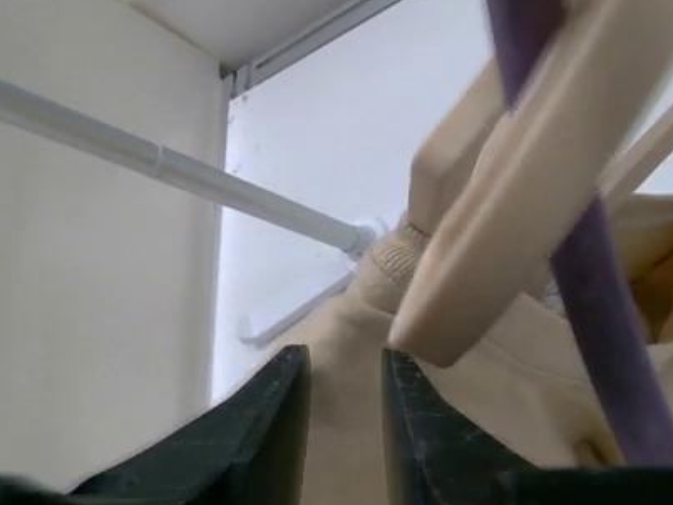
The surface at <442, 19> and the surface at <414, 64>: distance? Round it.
The straight-line distance between the surface at <442, 19> and the surface at <414, 64> is 5 centimetres.
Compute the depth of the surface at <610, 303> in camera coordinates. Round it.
The camera is separated from the surface at <610, 303> by 13 centimetres.
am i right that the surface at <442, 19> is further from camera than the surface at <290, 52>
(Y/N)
N.
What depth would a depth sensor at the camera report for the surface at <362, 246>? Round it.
Along the camera's viewing axis, the surface at <362, 246> is 60 centimetres out.
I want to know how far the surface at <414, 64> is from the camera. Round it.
Measured from the camera, the surface at <414, 64> is 68 centimetres away.
